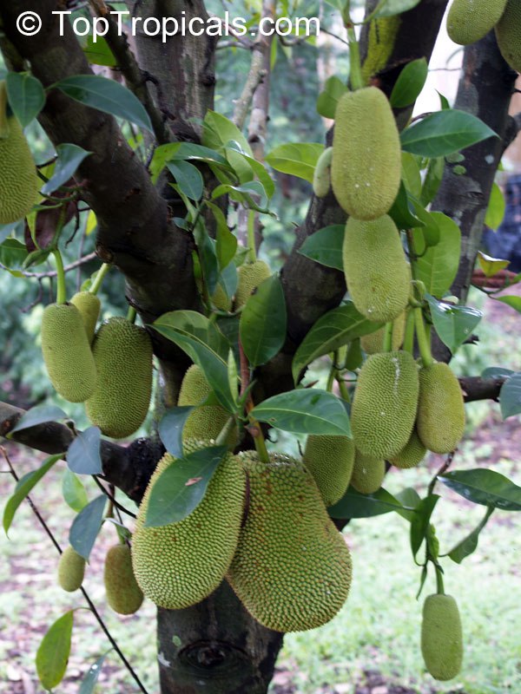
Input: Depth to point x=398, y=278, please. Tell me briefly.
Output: Estimated at 1.43 m.
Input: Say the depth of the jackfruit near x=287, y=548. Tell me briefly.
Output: The camera is 1.58 m from the jackfruit near x=287, y=548.
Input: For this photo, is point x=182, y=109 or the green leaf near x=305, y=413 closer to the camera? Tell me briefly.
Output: It looks like the green leaf near x=305, y=413 is nearer.
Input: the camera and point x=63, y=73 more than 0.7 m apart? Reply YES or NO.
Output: YES
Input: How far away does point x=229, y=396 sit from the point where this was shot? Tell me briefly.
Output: About 1.58 m.
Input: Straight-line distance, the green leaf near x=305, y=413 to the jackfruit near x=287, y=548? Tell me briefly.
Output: About 0.21 m apart.
